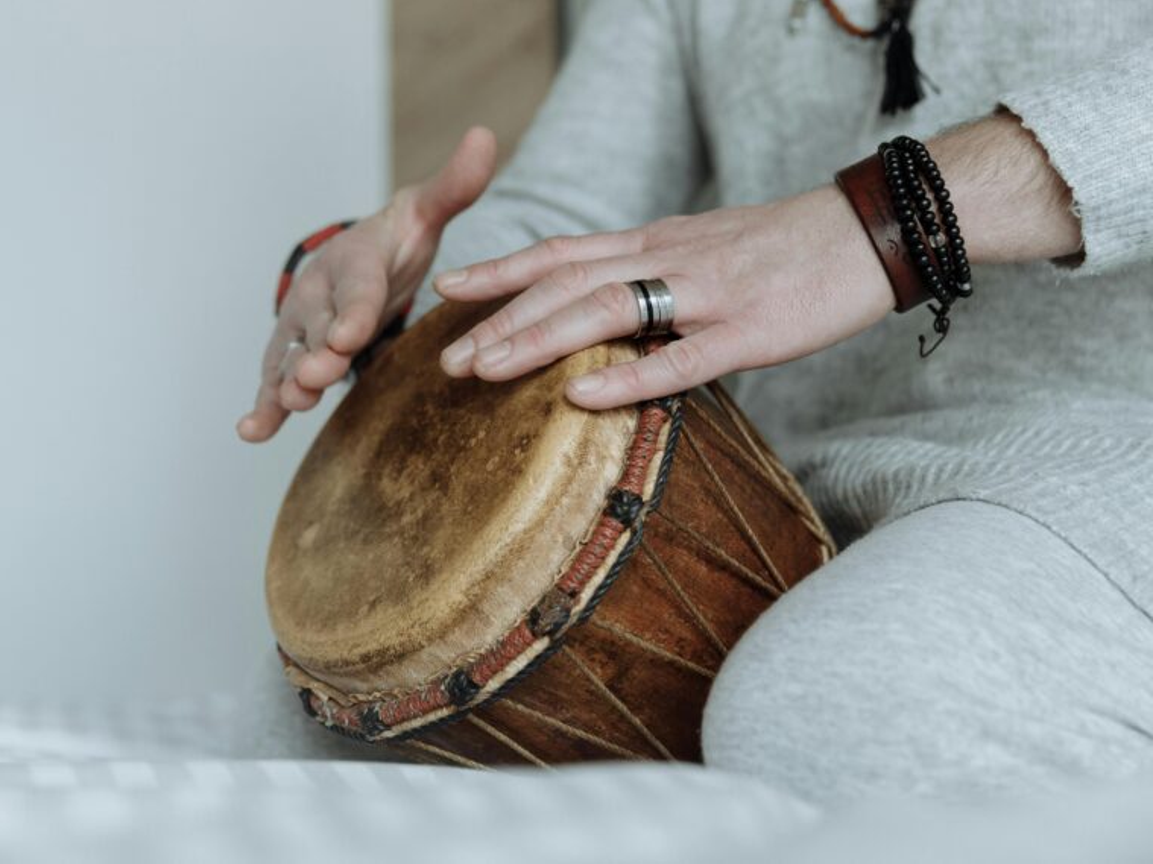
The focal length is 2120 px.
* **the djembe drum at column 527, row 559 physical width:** 22.2 cm
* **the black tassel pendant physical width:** 1.7 cm
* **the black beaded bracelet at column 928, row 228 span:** 8.0 cm
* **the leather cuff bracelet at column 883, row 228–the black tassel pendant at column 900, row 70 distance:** 17.9 cm
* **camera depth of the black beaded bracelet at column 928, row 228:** 83.4 cm
